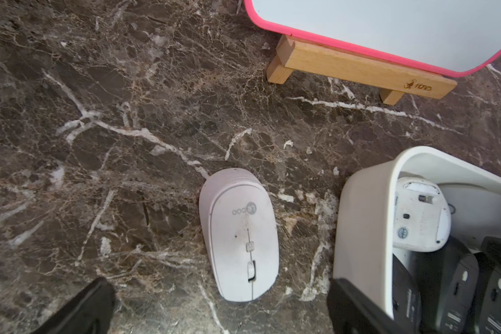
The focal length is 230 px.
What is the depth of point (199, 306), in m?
0.180
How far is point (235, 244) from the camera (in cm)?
16.8
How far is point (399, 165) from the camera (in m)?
0.171
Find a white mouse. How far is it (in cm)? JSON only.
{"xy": [236, 208], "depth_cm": 17.0}
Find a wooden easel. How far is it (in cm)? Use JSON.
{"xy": [301, 55], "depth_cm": 18.2}
